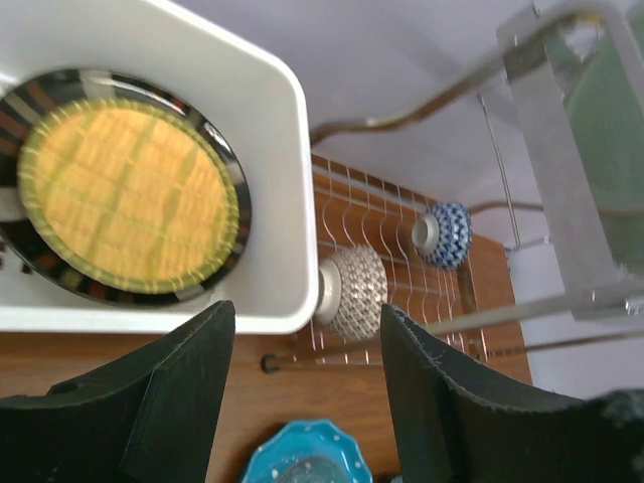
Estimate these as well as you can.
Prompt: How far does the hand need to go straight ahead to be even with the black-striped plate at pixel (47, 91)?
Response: 22.0 cm.

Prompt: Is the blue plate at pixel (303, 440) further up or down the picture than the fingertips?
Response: Down.

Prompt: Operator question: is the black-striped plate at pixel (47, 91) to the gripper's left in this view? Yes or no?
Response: Yes.

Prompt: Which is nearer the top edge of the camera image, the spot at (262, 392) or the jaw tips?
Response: The jaw tips.

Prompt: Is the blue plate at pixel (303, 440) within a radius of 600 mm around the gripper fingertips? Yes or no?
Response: Yes.

